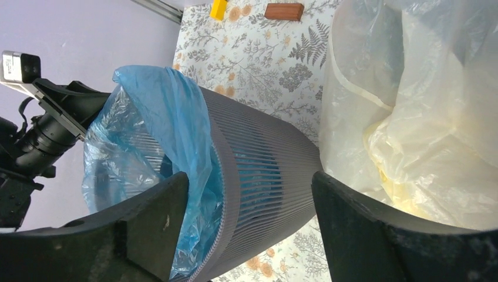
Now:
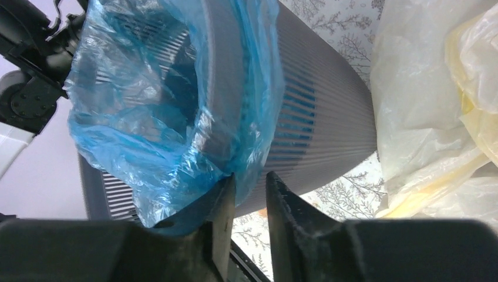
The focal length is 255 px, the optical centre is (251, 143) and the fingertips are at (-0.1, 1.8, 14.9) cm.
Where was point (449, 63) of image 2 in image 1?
[367, 150]
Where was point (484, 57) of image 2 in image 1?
[384, 150]
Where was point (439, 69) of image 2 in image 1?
[364, 151]
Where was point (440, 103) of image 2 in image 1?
[369, 173]
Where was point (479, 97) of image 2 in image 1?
[387, 173]
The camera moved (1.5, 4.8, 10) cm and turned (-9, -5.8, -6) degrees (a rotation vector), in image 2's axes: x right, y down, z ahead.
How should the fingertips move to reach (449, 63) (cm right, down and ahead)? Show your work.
Same point in image 1: (367, 150)
Lens distortion: small
Corrected for the turn = (367, 150) rotated by (9, 5.8, 6) degrees = (401, 123)
Disparity in y = 123 - 63 = 60 px
Pixels from centre = 123 - 143 = -20 px
Depth = (focal length * move down - pixels from centre * move ahead) / disparity = (255 * 4.8 - (-20) * 10) / 60 = (1224 - (-200)) / 60 = 1424 / 60 = 23.7 cm
Right of the camera ≈ 18.7 cm
Down from the camera ≈ -7.6 cm
From the fingertips = (right, down, depth) - fingertips = (18.7, -7.6, 23.7) - (-0.1, 1.8, 14.9) = (18.8, -9.4, 8.8) cm
Is that point where the fingertips would close? no
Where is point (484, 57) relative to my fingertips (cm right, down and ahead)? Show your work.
Same point in image 1: (384, 150)
Lens distortion: small
Corrected for the turn = (384, 150) rotated by (9, 5.8, 6) degrees = (420, 125)
Disparity in y = 125 - 57 = 68 px
Pixels from centre = 125 - 143 = -18 px
Depth = (focal length * move down - pixels from centre * move ahead) / disparity = (255 * 4.8 - (-18) * 10) / 68 = (1224 - (-180)) / 68 = 1404 / 68 = 20.6 cm
Right of the camera ≈ 19.1 cm
Down from the camera ≈ -7.1 cm
From the fingertips = (right, down, depth) - fingertips = (19.1, -7.1, 20.6) - (-0.1, 1.8, 14.9) = (19.2, -8.9, 5.7) cm
Is that point where the fingertips would close? no
